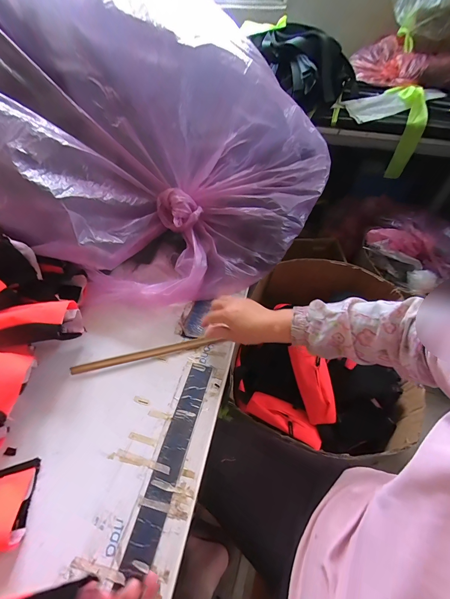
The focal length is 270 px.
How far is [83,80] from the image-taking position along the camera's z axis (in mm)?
600

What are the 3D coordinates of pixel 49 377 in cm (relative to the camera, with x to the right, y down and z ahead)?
(-31.7, 14.2, 49.6)

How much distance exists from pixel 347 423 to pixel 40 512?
727 millimetres

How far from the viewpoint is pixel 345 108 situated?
112.5 centimetres

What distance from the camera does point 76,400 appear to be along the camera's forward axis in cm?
47.2

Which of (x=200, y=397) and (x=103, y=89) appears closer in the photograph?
(x=200, y=397)

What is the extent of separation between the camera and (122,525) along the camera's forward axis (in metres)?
0.372

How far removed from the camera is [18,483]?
384mm

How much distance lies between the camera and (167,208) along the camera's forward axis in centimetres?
61.1

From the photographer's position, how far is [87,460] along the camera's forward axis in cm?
41.8

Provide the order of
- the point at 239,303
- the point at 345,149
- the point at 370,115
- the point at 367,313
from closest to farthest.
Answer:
1. the point at 367,313
2. the point at 239,303
3. the point at 370,115
4. the point at 345,149

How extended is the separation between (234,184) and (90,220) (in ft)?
1.062

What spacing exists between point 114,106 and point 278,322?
608 millimetres

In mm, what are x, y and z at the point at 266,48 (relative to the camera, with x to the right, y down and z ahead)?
(161, -981, 1070)

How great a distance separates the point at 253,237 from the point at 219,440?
427 millimetres

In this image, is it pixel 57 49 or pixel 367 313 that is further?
pixel 57 49

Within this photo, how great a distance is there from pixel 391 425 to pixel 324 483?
0.399 m

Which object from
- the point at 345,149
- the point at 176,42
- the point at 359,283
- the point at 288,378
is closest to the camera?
the point at 176,42

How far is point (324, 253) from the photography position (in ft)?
4.531

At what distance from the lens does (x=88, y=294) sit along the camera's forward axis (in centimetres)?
57.1

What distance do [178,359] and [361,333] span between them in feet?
1.038

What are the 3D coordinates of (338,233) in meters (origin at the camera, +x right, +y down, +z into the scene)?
(0.575, -0.331, 1.381)

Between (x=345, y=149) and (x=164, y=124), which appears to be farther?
(x=345, y=149)
